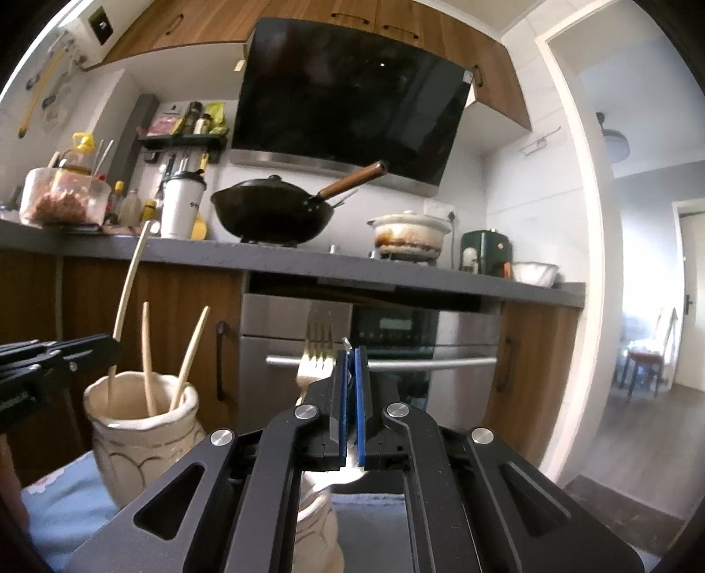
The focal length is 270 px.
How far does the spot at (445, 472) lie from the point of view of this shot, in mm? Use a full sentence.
In camera coordinates, the spot at (445, 472) has a depth of 52 mm.
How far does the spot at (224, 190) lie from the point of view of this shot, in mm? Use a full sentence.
In camera coordinates, the spot at (224, 190) has a depth of 604 mm.
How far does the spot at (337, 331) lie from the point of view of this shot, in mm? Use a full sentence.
In camera coordinates, the spot at (337, 331) has a depth of 503 mm.
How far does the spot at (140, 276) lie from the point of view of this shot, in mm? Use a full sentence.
In camera coordinates, the spot at (140, 276) has a depth of 397 mm.
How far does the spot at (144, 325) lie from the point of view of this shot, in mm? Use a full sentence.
In camera coordinates, the spot at (144, 325) has a depth of 165 mm.
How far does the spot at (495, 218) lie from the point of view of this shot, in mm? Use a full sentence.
In camera coordinates, the spot at (495, 218) has a depth of 1204 mm.
